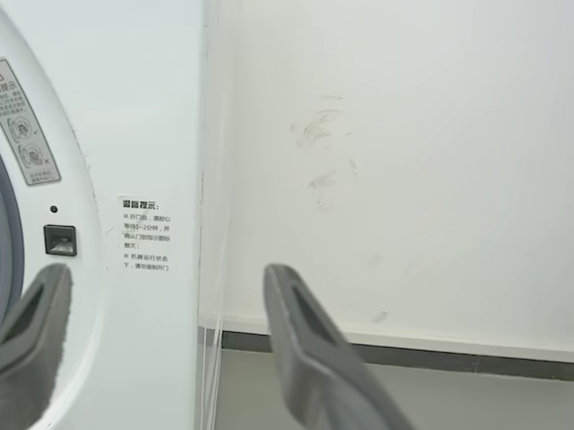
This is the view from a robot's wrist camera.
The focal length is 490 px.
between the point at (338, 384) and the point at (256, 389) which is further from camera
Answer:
the point at (256, 389)
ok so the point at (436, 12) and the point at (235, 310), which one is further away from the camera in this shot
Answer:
the point at (235, 310)
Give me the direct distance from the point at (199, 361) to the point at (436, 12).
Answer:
approximately 70.5 cm
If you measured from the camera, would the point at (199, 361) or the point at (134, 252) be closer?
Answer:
the point at (134, 252)
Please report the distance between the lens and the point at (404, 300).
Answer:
approximately 100.2 cm
